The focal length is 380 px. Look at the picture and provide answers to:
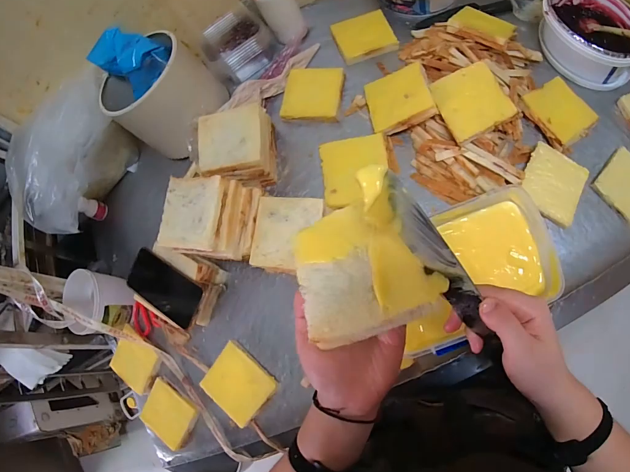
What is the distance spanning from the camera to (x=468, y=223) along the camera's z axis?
1.661ft

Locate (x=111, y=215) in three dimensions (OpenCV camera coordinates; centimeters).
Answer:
(-46.3, -5.2, 76.8)

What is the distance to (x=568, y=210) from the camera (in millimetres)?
481

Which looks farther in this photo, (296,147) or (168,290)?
(168,290)

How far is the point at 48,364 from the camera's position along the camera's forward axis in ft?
2.017

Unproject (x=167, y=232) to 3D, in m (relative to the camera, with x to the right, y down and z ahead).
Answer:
(-0.227, -0.008, 0.549)

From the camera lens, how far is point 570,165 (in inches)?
19.16

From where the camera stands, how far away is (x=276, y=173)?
0.666 meters

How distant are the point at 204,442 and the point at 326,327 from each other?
0.471 meters

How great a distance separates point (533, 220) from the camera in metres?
0.455

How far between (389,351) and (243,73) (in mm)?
652

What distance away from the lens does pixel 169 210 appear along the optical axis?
1.818ft

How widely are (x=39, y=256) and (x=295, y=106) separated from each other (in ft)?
2.133

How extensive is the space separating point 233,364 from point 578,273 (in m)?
0.570

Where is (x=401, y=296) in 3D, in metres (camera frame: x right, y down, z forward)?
(0.062, 0.044, 0.267)

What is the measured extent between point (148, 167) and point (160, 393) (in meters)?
0.469

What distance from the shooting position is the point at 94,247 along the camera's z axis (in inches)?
30.43

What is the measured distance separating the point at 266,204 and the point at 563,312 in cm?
48.5

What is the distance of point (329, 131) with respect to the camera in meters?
0.653
